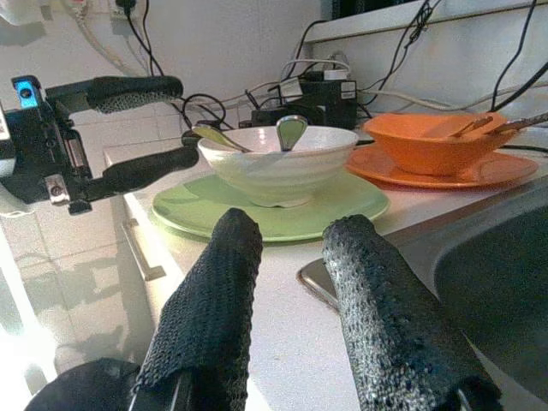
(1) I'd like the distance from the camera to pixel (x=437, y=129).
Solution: 48.7 centimetres
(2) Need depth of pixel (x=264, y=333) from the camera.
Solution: 18.8 centimetres
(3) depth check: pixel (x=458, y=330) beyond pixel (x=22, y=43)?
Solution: No
